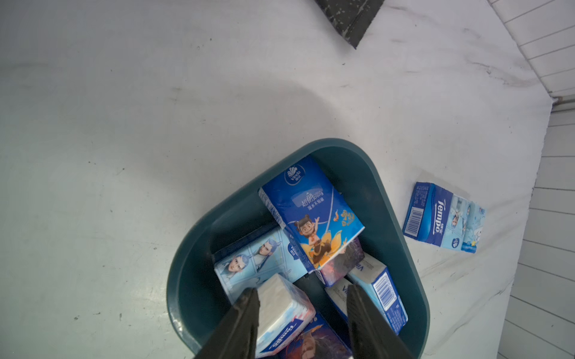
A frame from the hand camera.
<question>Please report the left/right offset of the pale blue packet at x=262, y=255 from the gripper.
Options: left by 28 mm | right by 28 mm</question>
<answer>left by 28 mm</answer>
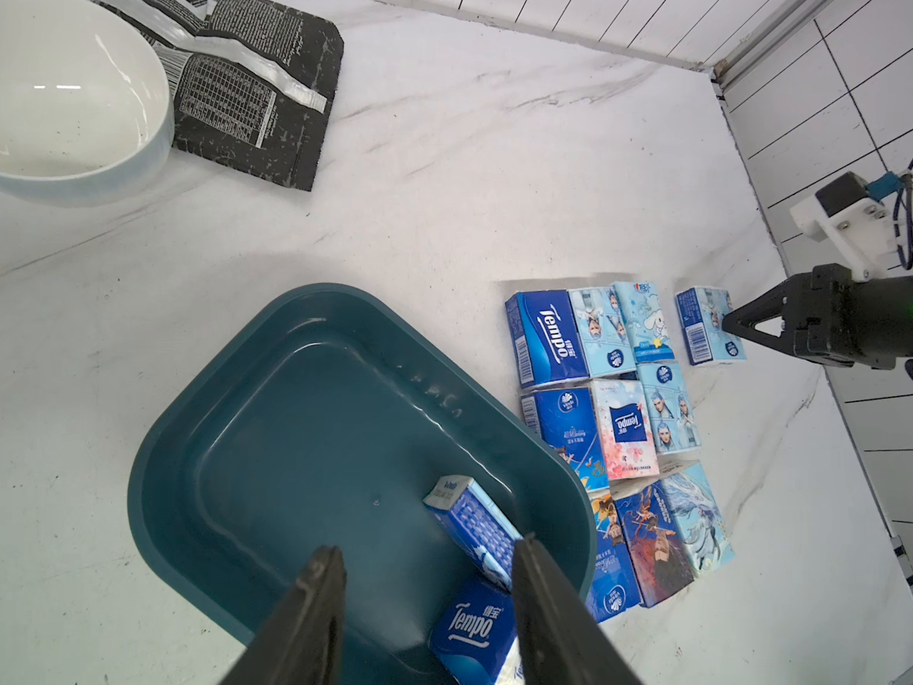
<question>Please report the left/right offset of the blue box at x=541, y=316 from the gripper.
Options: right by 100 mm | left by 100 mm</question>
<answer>right by 100 mm</answer>
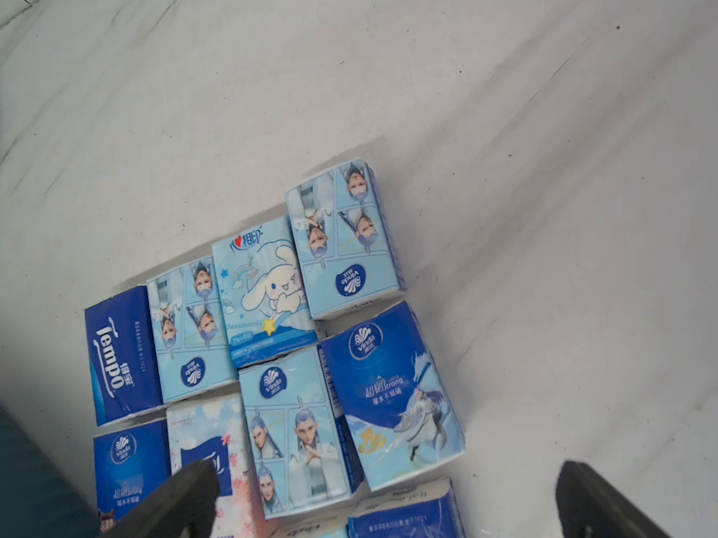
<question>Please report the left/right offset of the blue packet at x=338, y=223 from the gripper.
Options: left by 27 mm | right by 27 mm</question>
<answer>left by 27 mm</answer>
